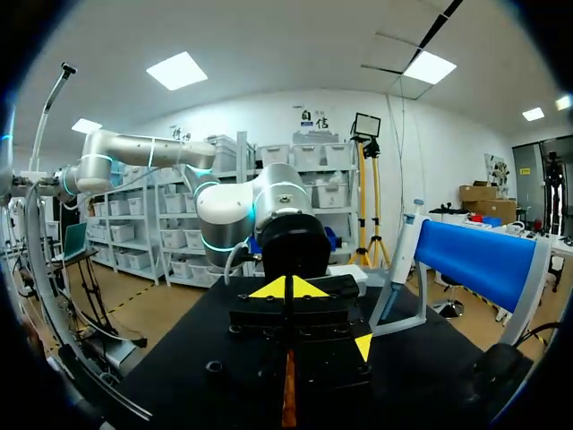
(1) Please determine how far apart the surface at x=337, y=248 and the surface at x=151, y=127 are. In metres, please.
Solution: 3.48 metres
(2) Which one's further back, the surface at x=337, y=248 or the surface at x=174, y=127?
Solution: The surface at x=174, y=127
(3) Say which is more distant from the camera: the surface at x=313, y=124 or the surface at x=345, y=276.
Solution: The surface at x=313, y=124
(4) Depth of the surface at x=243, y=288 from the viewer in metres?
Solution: 0.63 metres
